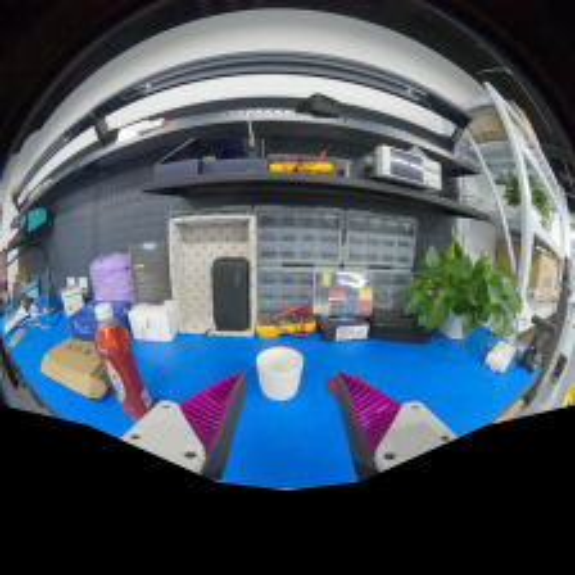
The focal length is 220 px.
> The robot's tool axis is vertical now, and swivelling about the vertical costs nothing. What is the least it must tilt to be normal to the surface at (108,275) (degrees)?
87
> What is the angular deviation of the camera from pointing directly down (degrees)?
74
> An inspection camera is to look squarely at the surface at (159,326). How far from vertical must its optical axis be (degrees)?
89
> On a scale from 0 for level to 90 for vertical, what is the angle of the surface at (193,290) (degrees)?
90
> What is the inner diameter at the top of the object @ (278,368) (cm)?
8
